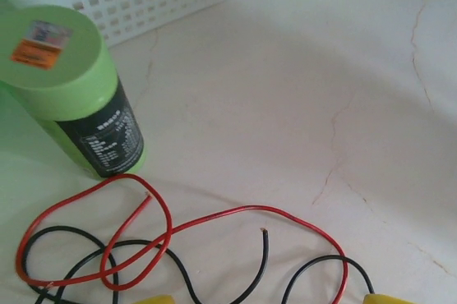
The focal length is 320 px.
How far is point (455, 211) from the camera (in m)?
0.269
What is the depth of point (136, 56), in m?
0.277
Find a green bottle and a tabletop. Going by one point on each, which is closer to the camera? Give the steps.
Green bottle: pixel (83, 110), depth ≈ 15.7 cm
Tabletop: pixel (370, 118), depth ≈ 29.1 cm
Depths: 15.7 < 29.1
Answer: green bottle
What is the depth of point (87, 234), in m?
0.218
